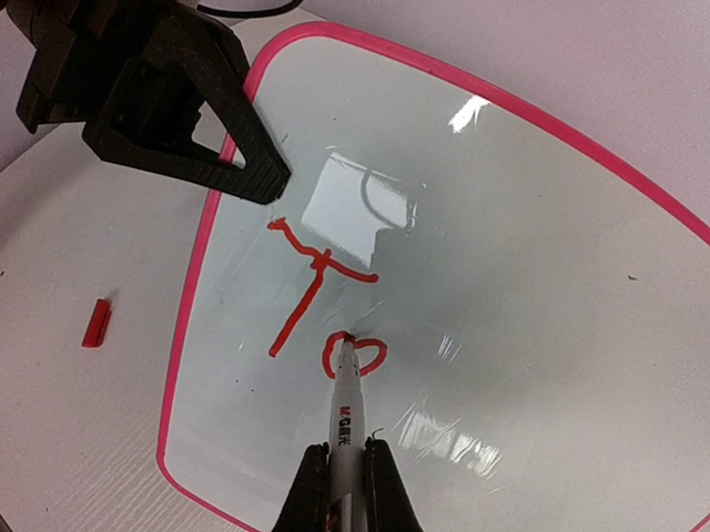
Query: Is point 170,489 more than 5 in from where the picture was taken? True or false?
Result: True
Query: Please tell me the depth of point 216,466 as seen from the camera. Give it in inches. Number only.
Result: 7.9
Query: Would you say point 28,196 or point 231,280 is farther from the camera?
Result: point 28,196
Query: Is point 158,267 further away from the camera than point 501,94? True or false?
Result: True
